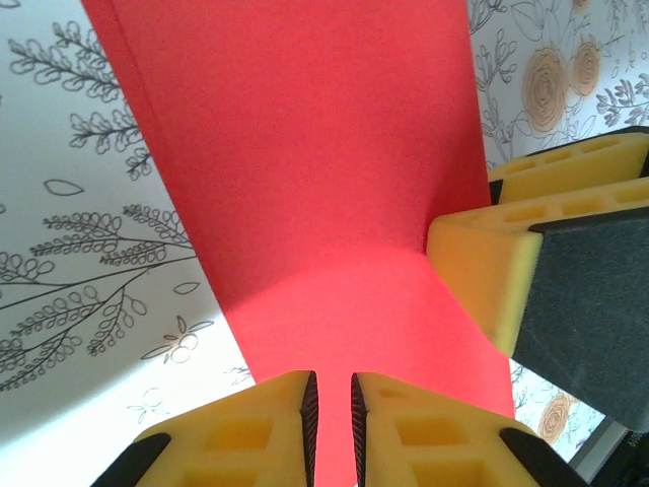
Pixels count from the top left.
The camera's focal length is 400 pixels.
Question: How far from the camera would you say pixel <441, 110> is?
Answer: I'd say 125 millimetres.

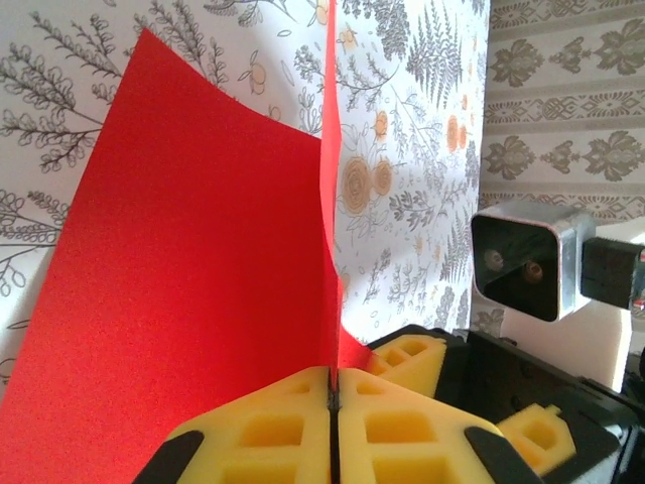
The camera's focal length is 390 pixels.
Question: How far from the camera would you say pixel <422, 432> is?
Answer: I'd say 67 millimetres.

